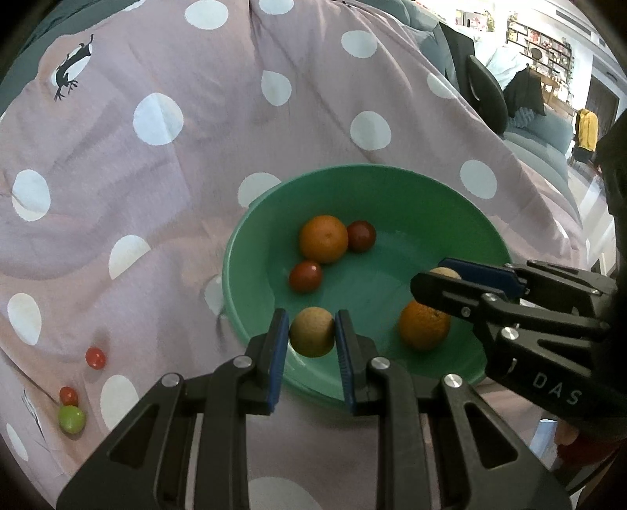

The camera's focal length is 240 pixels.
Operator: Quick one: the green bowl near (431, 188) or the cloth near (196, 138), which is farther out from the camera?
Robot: the cloth
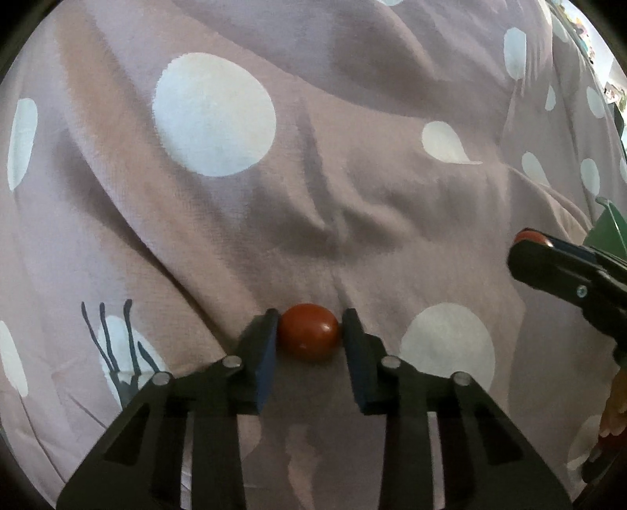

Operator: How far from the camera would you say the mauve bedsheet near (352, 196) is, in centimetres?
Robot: 12.9 cm
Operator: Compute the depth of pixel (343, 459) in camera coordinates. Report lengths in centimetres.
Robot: 8.8 cm
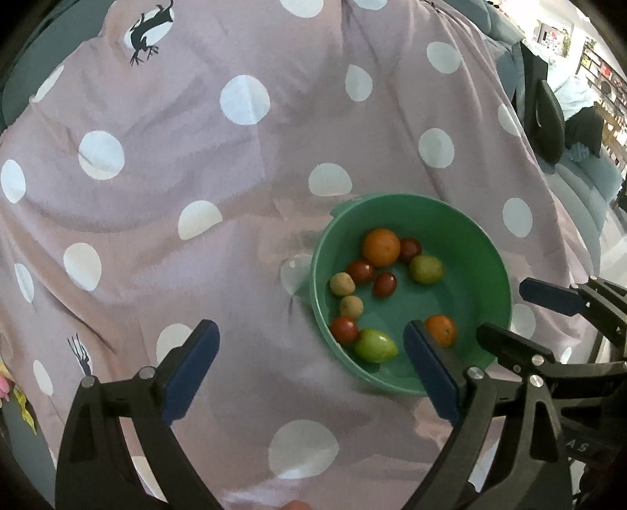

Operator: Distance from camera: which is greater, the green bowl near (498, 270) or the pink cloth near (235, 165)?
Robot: the pink cloth
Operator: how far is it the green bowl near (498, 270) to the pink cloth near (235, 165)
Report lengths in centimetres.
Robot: 35.2 cm
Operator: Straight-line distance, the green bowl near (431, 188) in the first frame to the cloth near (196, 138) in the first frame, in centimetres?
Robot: 28.9 cm
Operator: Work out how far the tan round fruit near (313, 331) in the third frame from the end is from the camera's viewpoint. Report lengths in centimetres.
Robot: 11.3 cm
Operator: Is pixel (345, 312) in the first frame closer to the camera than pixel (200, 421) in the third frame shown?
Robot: yes
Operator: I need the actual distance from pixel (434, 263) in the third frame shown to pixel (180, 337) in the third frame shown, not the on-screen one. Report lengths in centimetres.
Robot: 31.7 cm
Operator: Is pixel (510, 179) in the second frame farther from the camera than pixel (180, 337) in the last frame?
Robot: no
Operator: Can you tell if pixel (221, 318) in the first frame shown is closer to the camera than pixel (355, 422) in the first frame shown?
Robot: no
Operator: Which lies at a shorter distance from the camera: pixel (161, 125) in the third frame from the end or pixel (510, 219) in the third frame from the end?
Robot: pixel (161, 125) in the third frame from the end
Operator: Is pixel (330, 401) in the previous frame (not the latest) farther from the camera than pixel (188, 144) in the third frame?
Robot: no
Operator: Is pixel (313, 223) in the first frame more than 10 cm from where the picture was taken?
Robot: yes
